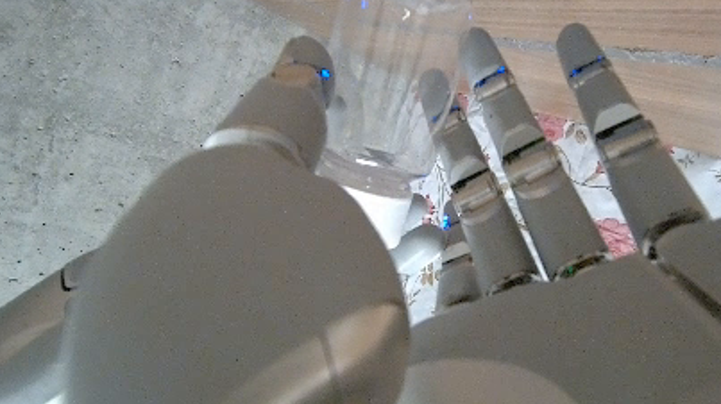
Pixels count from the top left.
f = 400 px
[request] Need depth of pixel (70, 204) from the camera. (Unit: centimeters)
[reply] about 71.4 centimetres
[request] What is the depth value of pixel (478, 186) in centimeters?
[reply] about 12.5 centimetres
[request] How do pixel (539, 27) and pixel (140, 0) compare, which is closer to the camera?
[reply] pixel (539, 27)
